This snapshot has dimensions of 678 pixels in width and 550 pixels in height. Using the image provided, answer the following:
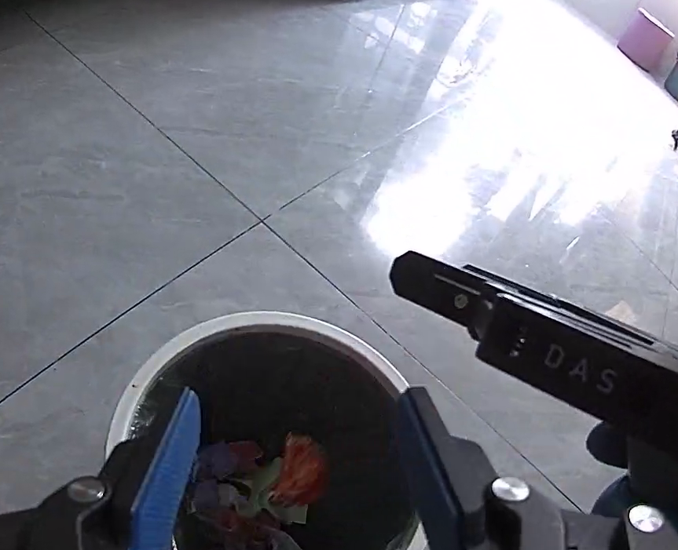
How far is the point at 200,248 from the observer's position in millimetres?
723

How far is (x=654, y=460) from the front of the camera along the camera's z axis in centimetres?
12.4

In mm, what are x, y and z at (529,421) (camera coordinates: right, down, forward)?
(322, 244, 740)

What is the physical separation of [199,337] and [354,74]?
1005mm

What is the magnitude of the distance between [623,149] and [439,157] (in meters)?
1.00

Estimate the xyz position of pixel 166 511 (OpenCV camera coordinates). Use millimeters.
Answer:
(-34, 48, 84)

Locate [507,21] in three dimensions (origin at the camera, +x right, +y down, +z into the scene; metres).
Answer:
(0.827, -1.196, 1.972)

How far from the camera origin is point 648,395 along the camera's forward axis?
0.10 metres

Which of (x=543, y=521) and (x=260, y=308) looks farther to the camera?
(x=260, y=308)

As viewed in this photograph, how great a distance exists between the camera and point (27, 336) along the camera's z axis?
54.9 cm

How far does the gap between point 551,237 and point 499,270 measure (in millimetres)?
238

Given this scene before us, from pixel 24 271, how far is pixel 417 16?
1556mm

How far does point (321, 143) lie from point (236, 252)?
0.34 meters

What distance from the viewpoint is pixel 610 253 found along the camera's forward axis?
1113mm

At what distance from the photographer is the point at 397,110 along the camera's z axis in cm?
113.3

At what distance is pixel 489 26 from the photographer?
1800mm

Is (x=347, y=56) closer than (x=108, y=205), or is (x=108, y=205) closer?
(x=108, y=205)

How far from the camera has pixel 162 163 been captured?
2.613 feet

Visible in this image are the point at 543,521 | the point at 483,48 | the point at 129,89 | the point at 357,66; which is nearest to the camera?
the point at 543,521

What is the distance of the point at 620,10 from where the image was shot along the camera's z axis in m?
2.67

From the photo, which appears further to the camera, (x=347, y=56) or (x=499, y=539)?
(x=347, y=56)

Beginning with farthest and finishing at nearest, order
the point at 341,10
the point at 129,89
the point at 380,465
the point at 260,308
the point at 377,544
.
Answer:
the point at 341,10, the point at 129,89, the point at 260,308, the point at 380,465, the point at 377,544

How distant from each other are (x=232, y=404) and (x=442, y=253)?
557 mm
